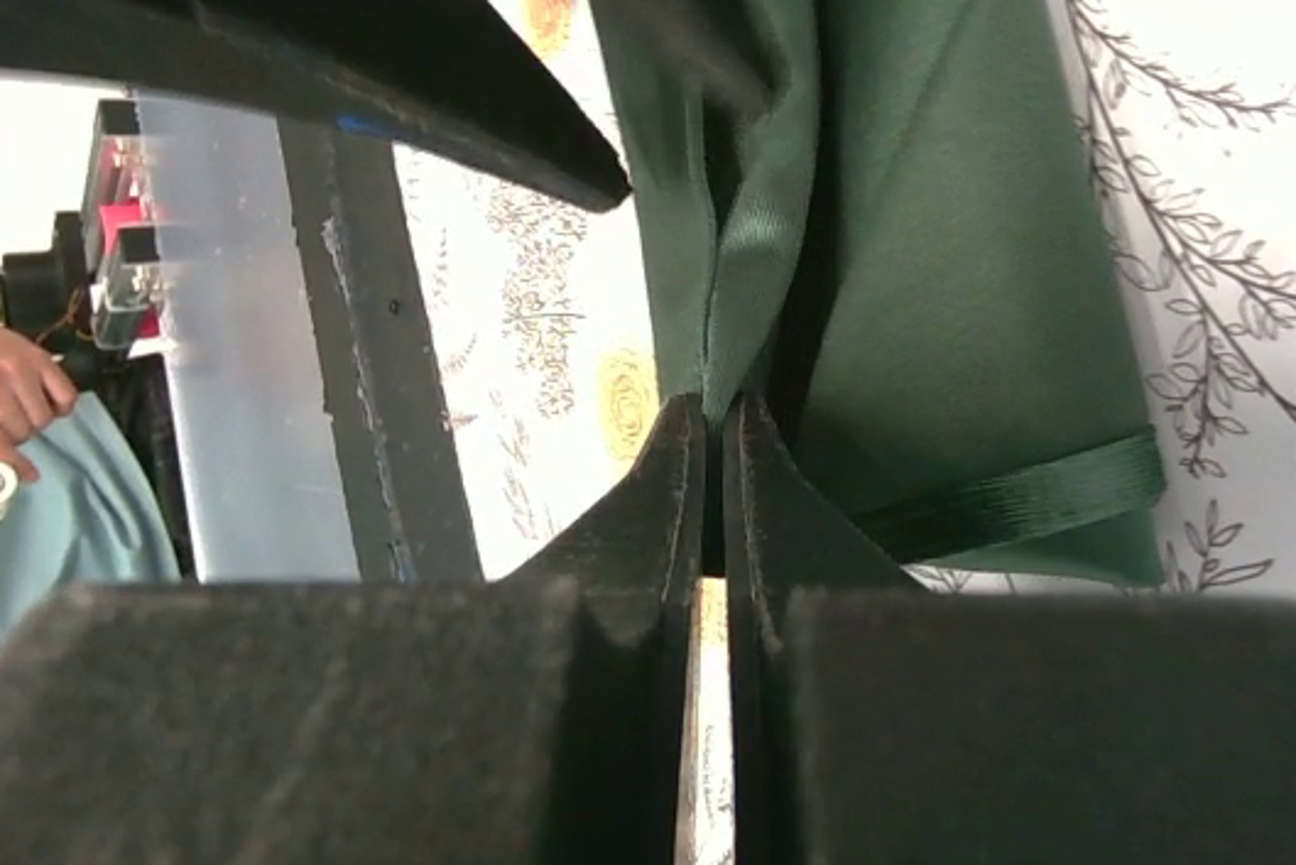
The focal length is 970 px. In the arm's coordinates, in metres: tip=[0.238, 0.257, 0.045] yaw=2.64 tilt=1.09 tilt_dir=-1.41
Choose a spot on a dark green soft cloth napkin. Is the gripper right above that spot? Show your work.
Dark green soft cloth napkin: pixel (919, 297)
Where the gripper would land: (863, 391)
Offset right in the picture: about 0.026 m
Offset up in the picture: about 0.020 m
Picture right, in the arm's axes = (cos(yaw), sin(yaw)) = (cos(2.64), sin(2.64)) = (-0.877, 0.481)
Picture up, in the arm's axes = (-sin(yaw), cos(yaw)) = (-0.481, -0.877)
Move = offset right * picture right + offset up * picture up = 0.026 * (-0.877, 0.481) + 0.020 * (-0.481, -0.877) = (-0.032, -0.005) m
Target = tip + move = (0.238, 0.257) + (-0.032, -0.005) = (0.206, 0.252) m
Length of the move = sqrt((-0.032)^2 + (-0.005)^2) = 0.032 m
Lined up (within 0.02 m)? 0.032 >= 0.02, so no
